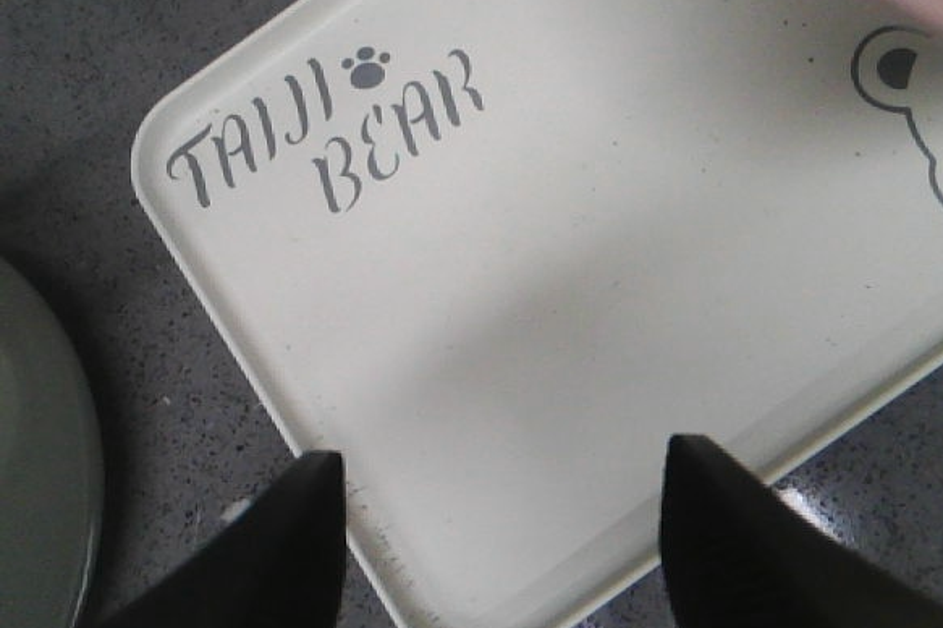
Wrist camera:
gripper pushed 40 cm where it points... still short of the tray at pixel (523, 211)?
No.
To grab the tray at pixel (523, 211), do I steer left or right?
Right.
